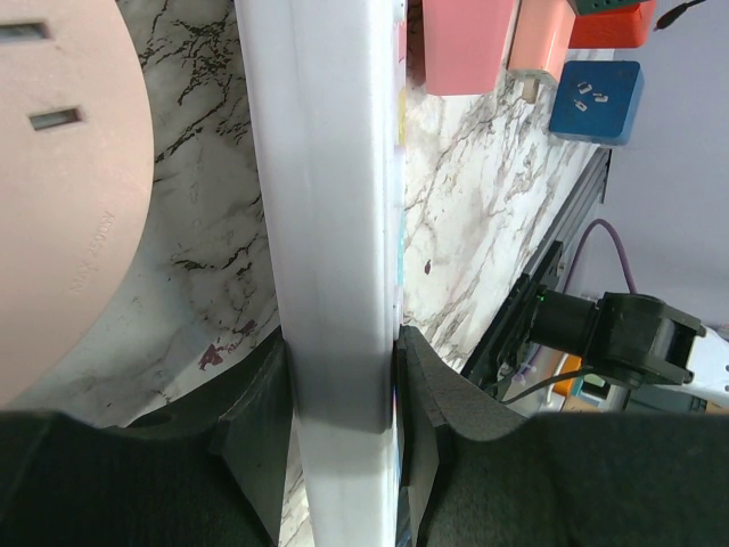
depth at the spot at (435,293) (mm): 290
closer: the spot at (240,236) or the spot at (285,95): spot at (285,95)
range to the spot at (255,222) (mm): 152
the spot at (235,150) z distance from camera (mm): 137
the spot at (648,380) camera depth (mm): 419
true distance the spot at (285,95) to the spot at (435,293) (mm): 214
measured distance the spot at (240,236) to the spot at (235,150) (mm): 28
